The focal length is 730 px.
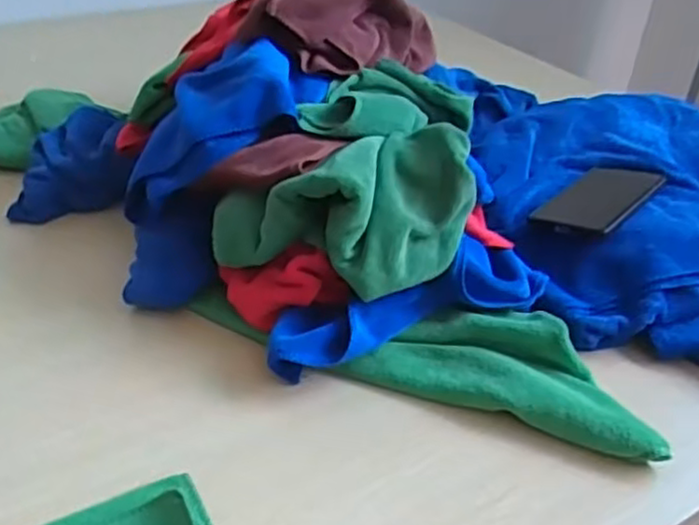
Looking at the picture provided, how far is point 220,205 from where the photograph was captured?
0.605 metres

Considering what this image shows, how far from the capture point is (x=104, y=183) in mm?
760

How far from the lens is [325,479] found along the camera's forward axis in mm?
490

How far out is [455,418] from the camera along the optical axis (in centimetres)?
53.8

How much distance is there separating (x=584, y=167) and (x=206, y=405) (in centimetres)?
50.6

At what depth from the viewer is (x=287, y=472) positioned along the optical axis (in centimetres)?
49.3

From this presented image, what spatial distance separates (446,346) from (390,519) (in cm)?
15.4

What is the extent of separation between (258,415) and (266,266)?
0.119 meters

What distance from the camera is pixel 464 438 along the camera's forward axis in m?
0.524

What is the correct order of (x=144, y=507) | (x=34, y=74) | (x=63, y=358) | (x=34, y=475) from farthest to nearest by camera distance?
(x=34, y=74) → (x=63, y=358) → (x=34, y=475) → (x=144, y=507)

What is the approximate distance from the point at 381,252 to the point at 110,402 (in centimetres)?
23.1

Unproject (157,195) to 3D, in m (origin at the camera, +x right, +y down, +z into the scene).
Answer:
(-0.163, -0.057, 0.617)

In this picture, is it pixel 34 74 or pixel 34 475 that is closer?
pixel 34 475

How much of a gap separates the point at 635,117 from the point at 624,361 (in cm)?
42.2

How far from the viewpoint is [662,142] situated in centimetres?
86.8

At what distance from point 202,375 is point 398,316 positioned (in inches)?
6.35

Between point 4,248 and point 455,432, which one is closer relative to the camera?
point 455,432

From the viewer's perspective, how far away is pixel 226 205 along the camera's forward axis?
60.5 cm

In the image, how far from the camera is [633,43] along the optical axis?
104.32 inches

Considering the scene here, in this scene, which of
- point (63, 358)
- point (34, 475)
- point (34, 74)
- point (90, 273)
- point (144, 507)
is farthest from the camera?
point (34, 74)

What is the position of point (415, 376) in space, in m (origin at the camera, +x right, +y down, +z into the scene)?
(0.051, 0.087, 0.562)

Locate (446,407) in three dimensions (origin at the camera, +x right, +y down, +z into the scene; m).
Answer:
(0.072, 0.108, 0.546)

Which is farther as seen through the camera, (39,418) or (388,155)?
(388,155)
